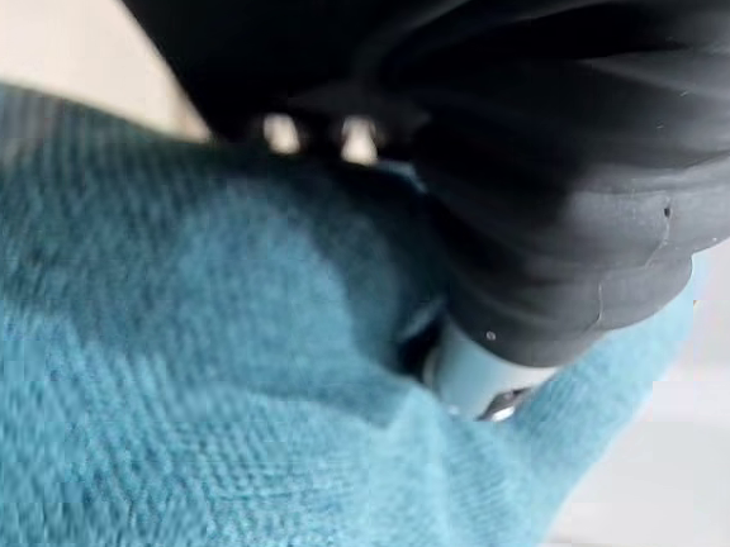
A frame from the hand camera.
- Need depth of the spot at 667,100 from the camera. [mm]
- About 50 mm.
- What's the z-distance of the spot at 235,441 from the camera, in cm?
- About 7.1 cm.
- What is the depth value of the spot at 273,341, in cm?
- About 7.8 cm.
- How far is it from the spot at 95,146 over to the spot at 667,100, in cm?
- About 9.4 cm.
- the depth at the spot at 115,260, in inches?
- About 2.9 in.
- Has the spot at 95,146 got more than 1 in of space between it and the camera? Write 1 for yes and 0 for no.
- 1
